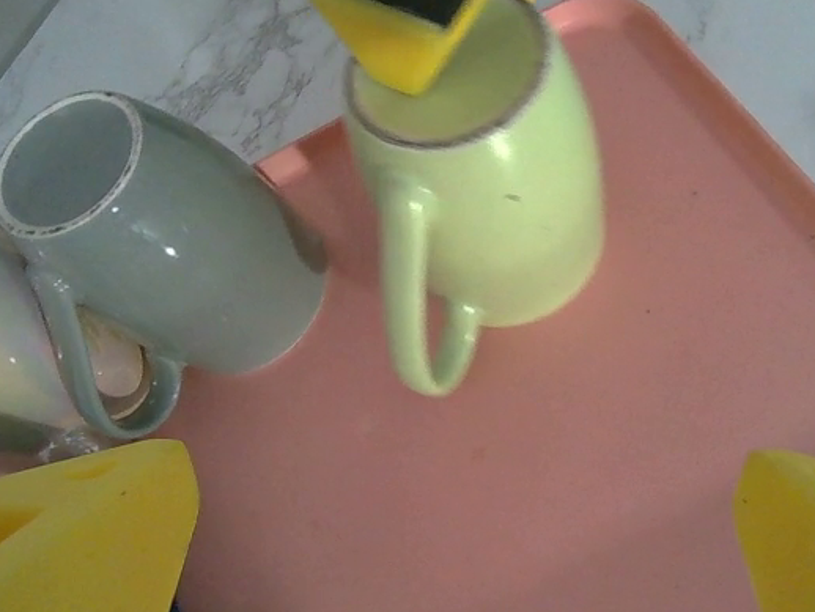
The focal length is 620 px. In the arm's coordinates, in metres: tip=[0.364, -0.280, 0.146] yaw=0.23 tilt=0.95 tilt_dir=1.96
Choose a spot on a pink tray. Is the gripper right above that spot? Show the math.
Pink tray: pixel (535, 516)
Going straight down, the gripper lands at: (548, 524)
Offset right in the picture: about -0.003 m
Offset up in the picture: about 0.003 m
Picture right, in the arm's axes = (cos(yaw), sin(yaw)) = (cos(0.23), sin(0.23)) = (0.974, 0.228)
Picture up, in the arm's axes = (-sin(yaw), cos(yaw)) = (-0.228, 0.974)
Move = offset right * picture right + offset up * picture up = -0.003 * (0.974, 0.228) + 0.003 * (-0.228, 0.974) = (-0.004, 0.002) m
Goal = tip + move = (0.364, -0.280) + (-0.004, 0.002) = (0.360, -0.278) m
Length of the move = sqrt((-0.004)^2 + 0.002^2) = 0.004 m
Lined up (within 0.02 m)? 0.004 < 0.02, so yes
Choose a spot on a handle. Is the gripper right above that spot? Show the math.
Handle: pixel (54, 293)
Going straight down, the gripper lands at: (548, 524)
Offset right in the picture: about -0.140 m
Offset up in the picture: about 0.061 m
Picture right, in the arm's axes = (cos(yaw), sin(yaw)) = (cos(0.23), sin(0.23)) = (0.974, 0.228)
Picture up, in the arm's axes = (-sin(yaw), cos(yaw)) = (-0.228, 0.974)
Move = offset right * picture right + offset up * picture up = -0.140 * (0.974, 0.228) + 0.061 * (-0.228, 0.974) = (-0.150, 0.027) m
Goal = tip + move = (0.364, -0.280) + (-0.150, 0.027) = (0.214, -0.253) m
Length of the move = sqrt((-0.150)^2 + 0.027^2) = 0.152 m
Lined up (within 0.02 m)? 0.152 >= 0.02, so no
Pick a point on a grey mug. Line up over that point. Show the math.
Grey mug: pixel (140, 225)
Going straight down, the gripper lands at: (548, 524)
Offset right in the picture: about -0.106 m
Offset up in the picture: about 0.077 m
Picture right, in the arm's axes = (cos(yaw), sin(yaw)) = (cos(0.23), sin(0.23)) = (0.974, 0.228)
Picture up, in the arm's axes = (-sin(yaw), cos(yaw)) = (-0.228, 0.974)
Move = offset right * picture right + offset up * picture up = -0.106 * (0.974, 0.228) + 0.077 * (-0.228, 0.974) = (-0.121, 0.051) m
Goal = tip + move = (0.364, -0.280) + (-0.121, 0.051) = (0.243, -0.229) m
Length of the move = sqrt((-0.121)^2 + 0.051^2) = 0.131 m
Lined up before the move (within 0.02 m)? 0.131 >= 0.02, so no
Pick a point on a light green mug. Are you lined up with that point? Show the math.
Light green mug: pixel (480, 167)
Going straight down, the gripper lands at: (548, 524)
Offset right in the picture: about -0.004 m
Offset up in the picture: about 0.083 m
Picture right, in the arm's axes = (cos(yaw), sin(yaw)) = (cos(0.23), sin(0.23)) = (0.974, 0.228)
Picture up, in the arm's axes = (-sin(yaw), cos(yaw)) = (-0.228, 0.974)
Move = offset right * picture right + offset up * picture up = -0.004 * (0.974, 0.228) + 0.083 * (-0.228, 0.974) = (-0.023, 0.080) m
Goal = tip + move = (0.364, -0.280) + (-0.023, 0.080) = (0.341, -0.200) m
Length of the move = sqrt((-0.023)^2 + 0.080^2) = 0.083 m
Lined up (within 0.02 m)? 0.083 >= 0.02, so no
